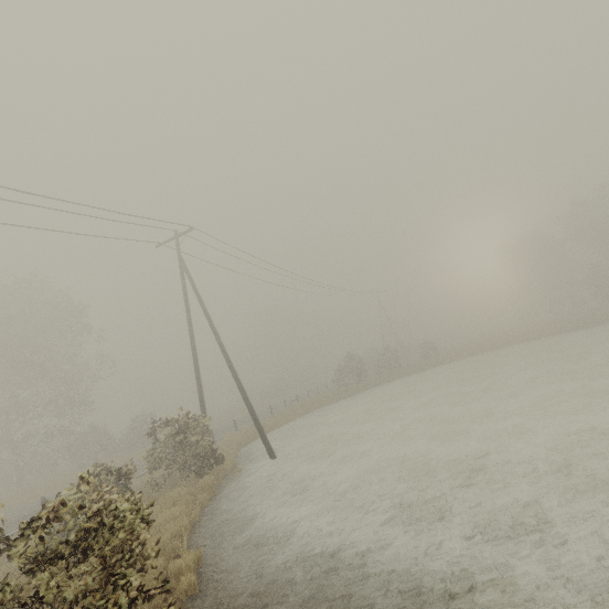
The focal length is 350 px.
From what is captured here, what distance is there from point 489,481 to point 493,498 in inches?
35.2

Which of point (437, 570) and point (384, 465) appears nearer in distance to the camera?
point (437, 570)

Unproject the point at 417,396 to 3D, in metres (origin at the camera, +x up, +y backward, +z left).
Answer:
(-5.88, -22.72, -7.32)

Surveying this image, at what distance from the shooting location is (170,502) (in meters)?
11.6

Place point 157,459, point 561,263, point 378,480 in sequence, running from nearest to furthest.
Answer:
point 378,480 → point 157,459 → point 561,263

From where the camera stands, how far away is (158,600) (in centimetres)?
633

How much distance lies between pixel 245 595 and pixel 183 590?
1.26 meters

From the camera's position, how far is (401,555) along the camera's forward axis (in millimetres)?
6136

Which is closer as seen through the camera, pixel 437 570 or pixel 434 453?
pixel 437 570

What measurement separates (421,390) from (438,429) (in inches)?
464

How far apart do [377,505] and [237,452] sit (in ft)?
44.2

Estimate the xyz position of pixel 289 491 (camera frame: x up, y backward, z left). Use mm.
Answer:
(-5743, -11224, 419)

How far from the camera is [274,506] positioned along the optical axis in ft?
33.5

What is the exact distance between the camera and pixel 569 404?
12.2 meters

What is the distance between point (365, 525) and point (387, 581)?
2.08m

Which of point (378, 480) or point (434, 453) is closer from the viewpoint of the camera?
point (378, 480)

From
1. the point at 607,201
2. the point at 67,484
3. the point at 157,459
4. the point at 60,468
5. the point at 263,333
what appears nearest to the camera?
the point at 157,459

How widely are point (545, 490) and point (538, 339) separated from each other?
109ft

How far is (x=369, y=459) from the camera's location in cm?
1232

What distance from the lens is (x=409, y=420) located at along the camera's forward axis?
1658cm
